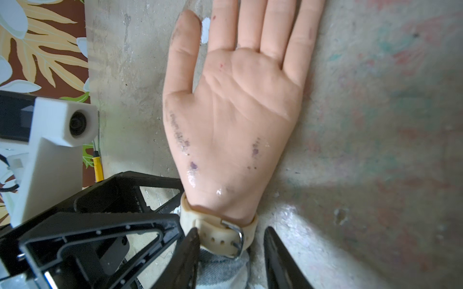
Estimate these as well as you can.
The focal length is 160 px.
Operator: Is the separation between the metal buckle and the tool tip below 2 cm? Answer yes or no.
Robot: Yes.
